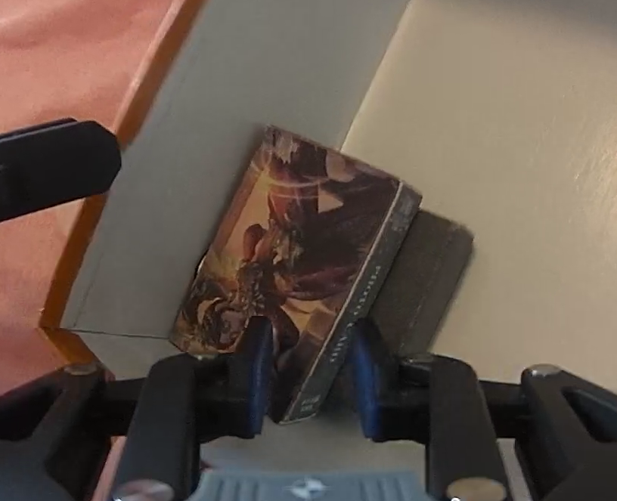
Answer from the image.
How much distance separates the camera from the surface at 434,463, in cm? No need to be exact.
approx. 7 cm
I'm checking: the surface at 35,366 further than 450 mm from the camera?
no
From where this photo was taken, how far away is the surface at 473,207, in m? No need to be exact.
approx. 0.21 m
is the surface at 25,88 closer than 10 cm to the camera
no
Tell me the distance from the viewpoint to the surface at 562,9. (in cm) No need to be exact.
approx. 20 cm
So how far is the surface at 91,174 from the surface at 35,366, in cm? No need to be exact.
approx. 15 cm
